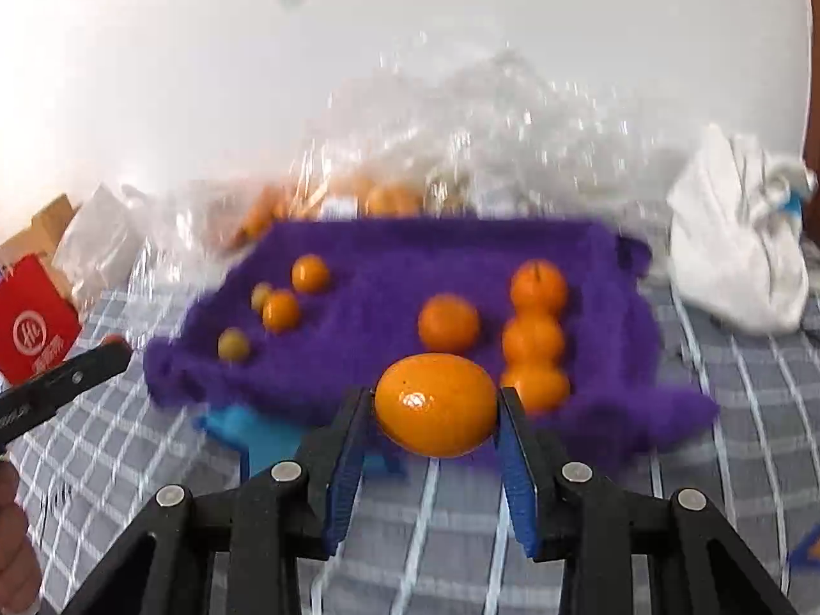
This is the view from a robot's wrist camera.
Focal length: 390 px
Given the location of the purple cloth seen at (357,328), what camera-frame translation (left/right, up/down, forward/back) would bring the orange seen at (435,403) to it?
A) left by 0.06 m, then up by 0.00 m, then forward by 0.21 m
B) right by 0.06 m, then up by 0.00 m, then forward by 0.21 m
A
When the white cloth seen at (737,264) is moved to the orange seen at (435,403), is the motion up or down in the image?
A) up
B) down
B
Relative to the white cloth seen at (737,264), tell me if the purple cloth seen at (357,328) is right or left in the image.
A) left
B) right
A
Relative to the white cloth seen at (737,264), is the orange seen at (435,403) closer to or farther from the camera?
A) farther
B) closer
B
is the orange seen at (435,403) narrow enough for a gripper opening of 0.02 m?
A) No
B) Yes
A
